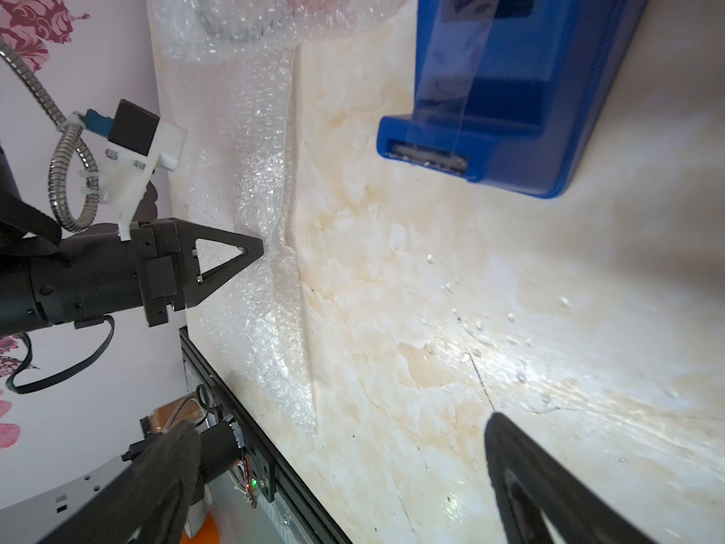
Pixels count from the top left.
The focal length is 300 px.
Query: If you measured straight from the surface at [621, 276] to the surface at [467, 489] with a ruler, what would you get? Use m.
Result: 0.148 m
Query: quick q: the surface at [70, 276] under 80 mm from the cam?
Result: No
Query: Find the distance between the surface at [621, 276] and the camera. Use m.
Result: 0.130 m
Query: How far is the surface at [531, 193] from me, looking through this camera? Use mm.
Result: 121 mm
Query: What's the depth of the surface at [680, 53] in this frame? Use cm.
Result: 10.8 cm
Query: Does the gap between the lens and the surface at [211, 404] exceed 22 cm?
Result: Yes
